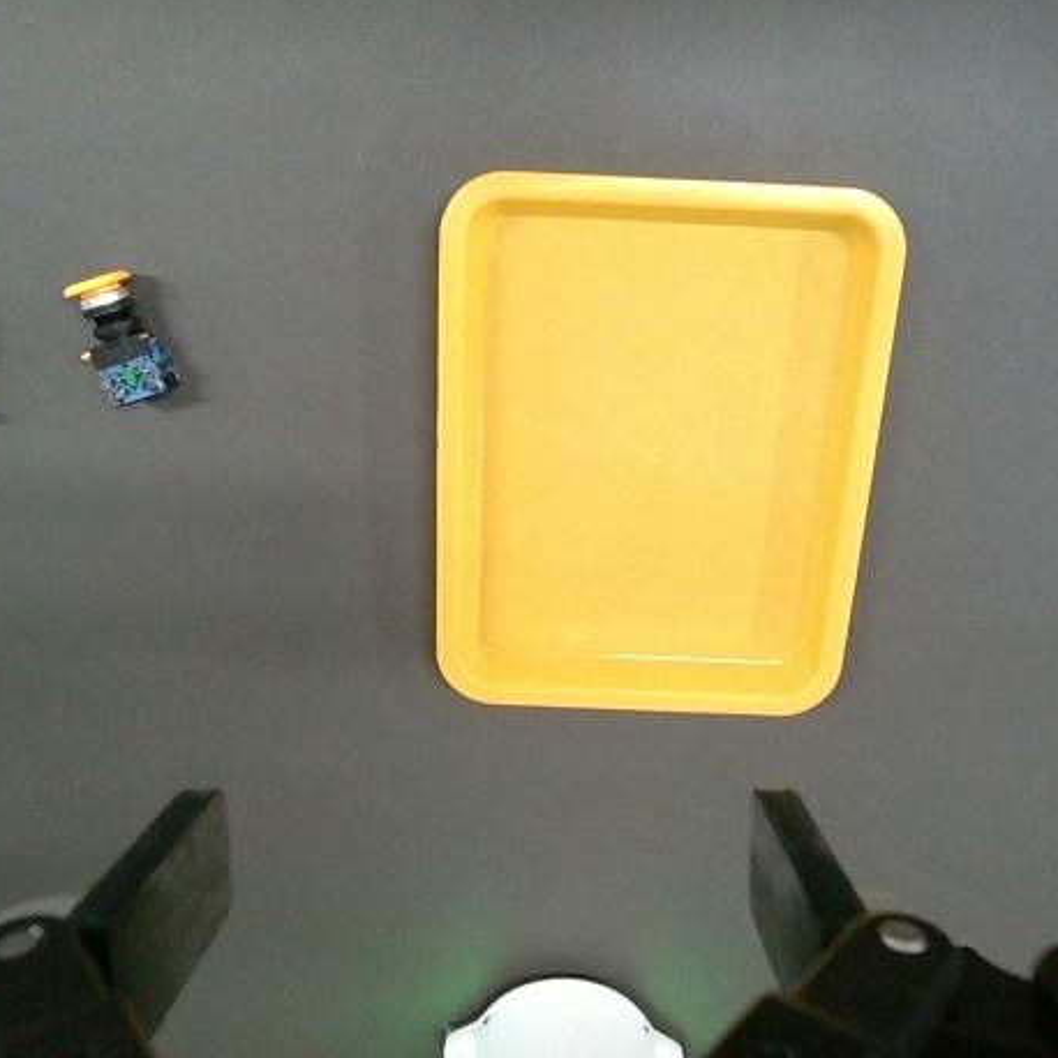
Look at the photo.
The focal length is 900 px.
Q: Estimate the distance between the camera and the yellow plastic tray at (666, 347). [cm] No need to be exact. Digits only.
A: 55
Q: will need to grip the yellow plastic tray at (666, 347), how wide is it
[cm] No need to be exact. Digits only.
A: 26
